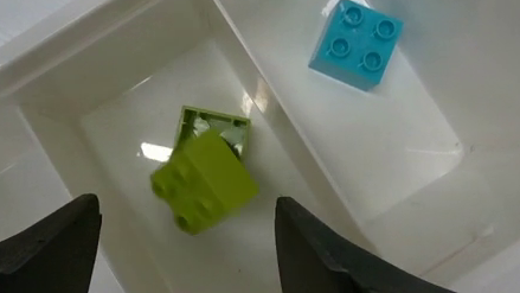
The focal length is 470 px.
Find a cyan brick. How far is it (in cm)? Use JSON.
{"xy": [358, 44], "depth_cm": 21.4}
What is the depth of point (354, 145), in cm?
23.2
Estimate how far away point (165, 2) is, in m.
0.167
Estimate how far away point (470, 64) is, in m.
0.196
